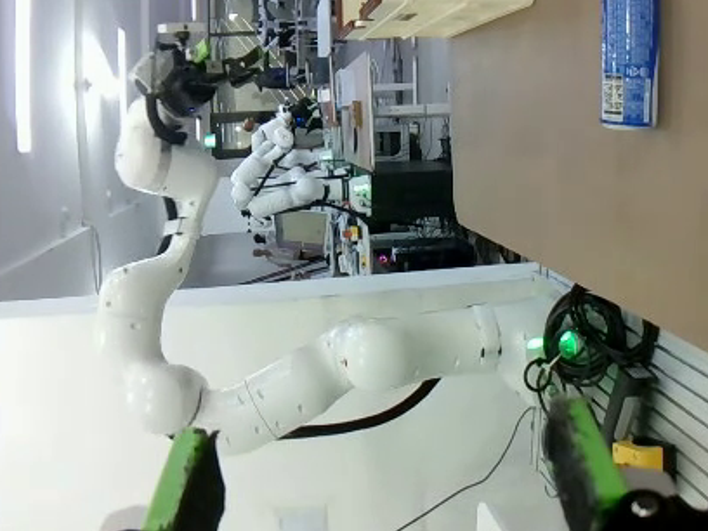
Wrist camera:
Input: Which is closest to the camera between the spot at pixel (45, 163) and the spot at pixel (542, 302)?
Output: spot at pixel (542, 302)
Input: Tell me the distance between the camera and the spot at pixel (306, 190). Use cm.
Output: 318
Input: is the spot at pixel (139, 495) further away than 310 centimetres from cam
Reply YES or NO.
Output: NO
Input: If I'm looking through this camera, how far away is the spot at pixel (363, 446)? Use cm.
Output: 213
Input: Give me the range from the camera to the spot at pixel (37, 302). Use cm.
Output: 205
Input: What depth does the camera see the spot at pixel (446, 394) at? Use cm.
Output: 214
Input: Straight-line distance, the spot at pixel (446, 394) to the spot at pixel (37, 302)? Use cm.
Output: 150
